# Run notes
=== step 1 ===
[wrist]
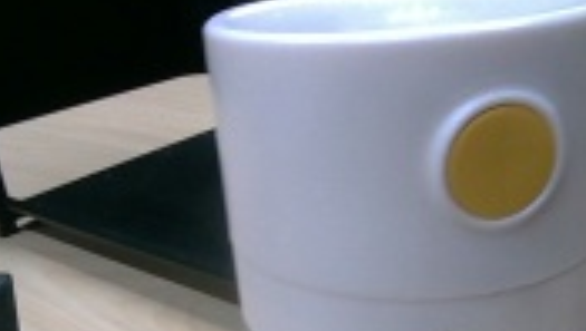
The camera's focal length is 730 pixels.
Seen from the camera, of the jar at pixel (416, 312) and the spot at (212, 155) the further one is the spot at (212, 155).
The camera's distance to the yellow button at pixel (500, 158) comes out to 8.9 centimetres.
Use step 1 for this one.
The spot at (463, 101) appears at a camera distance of 8.7 centimetres.
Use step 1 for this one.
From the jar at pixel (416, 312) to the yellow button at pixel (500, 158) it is 2.3 centimetres.
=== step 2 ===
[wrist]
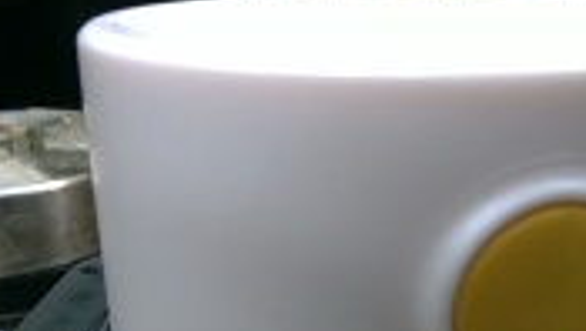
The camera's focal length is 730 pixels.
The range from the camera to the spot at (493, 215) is 5.2 centimetres.
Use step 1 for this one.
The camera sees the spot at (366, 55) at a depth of 8.6 centimetres.
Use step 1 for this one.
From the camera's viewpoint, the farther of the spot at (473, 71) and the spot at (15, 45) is the spot at (15, 45).
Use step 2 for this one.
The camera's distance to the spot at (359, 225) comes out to 5.3 centimetres.
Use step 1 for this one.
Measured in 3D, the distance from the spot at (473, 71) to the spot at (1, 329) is 6.4 centimetres.
